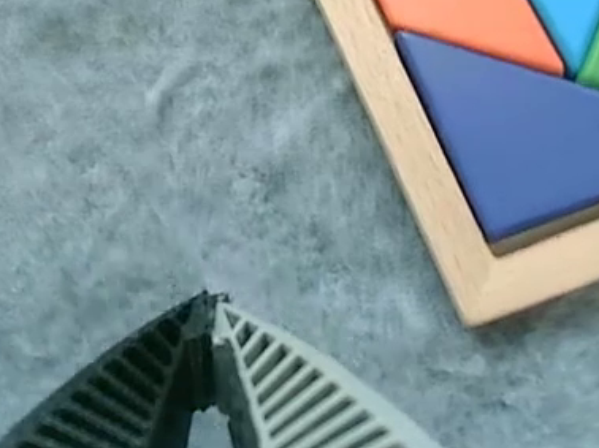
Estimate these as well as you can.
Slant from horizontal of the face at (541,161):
2 degrees
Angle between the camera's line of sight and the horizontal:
75 degrees
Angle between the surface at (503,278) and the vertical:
89 degrees
